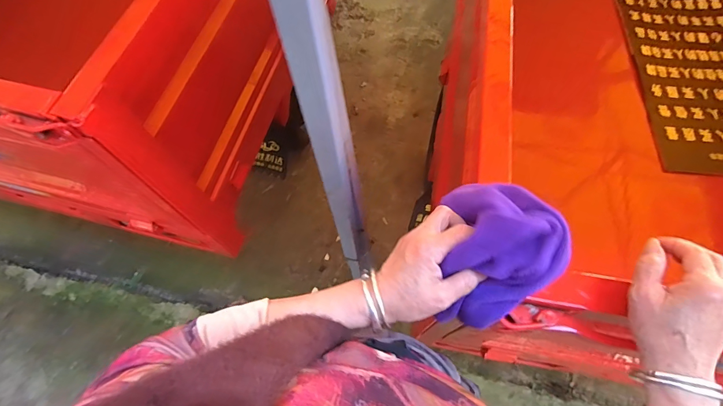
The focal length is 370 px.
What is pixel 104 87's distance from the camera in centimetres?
50.9

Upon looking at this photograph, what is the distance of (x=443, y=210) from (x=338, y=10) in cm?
189.3

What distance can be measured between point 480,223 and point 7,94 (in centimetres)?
64.4

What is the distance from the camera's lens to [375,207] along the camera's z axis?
1.546 meters

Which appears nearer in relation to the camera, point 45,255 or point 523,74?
point 45,255

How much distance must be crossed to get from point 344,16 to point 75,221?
155.9 centimetres

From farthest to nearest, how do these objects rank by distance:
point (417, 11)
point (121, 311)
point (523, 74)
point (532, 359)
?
point (523, 74), point (417, 11), point (121, 311), point (532, 359)

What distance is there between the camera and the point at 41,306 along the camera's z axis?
130.8 centimetres

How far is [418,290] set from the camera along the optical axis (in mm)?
347

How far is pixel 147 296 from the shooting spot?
134.4 centimetres

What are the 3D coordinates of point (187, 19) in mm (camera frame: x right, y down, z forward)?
(-308, -326, 654)

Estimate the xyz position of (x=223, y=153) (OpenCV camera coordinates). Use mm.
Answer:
(-325, -117, 867)

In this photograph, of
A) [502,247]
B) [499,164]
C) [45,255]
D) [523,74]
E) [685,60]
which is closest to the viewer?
[502,247]

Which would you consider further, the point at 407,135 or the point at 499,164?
the point at 407,135

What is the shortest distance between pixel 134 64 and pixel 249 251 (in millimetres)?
918

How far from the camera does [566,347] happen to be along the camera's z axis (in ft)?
2.352

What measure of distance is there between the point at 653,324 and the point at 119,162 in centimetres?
71.1

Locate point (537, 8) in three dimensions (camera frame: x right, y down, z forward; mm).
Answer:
(1090, -1201, 2282)

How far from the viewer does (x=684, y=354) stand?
0.299 meters

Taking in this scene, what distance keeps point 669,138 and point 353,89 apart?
1188 mm

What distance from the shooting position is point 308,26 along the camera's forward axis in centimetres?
28.5

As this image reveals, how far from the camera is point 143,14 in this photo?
1.833 ft

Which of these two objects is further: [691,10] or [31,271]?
[31,271]
